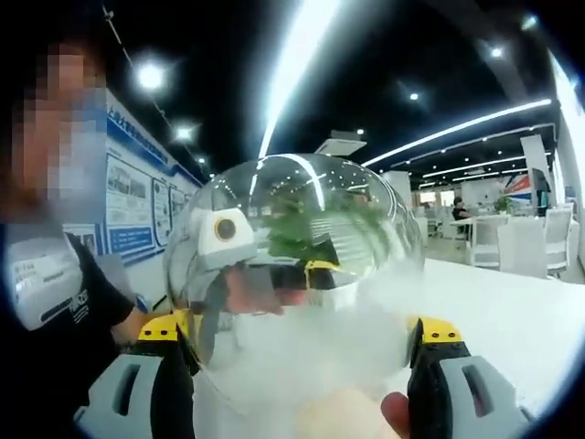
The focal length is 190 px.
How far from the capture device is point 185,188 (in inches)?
151.14

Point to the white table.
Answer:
(511, 321)

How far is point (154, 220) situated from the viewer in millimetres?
2296

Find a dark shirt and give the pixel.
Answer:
(97, 309)

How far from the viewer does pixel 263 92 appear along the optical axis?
217.4 centimetres

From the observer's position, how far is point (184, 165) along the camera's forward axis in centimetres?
369.3

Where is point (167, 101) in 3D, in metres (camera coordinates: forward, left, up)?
(1.848, 1.902, 1.760)

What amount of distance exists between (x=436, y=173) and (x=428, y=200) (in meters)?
1.000

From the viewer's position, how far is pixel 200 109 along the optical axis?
2.267m

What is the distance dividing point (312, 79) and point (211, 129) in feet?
6.448

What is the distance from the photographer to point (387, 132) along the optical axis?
330.2cm

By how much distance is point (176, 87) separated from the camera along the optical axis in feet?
5.394

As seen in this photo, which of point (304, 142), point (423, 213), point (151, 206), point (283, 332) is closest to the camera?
point (283, 332)

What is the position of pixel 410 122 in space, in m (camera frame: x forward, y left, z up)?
(2.826, -2.068, 1.931)

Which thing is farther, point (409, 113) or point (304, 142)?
point (304, 142)

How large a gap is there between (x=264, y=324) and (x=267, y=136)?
3.657 meters

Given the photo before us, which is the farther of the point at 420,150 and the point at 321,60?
the point at 420,150

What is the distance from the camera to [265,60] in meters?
1.585

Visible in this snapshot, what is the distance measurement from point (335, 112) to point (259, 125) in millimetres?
1322
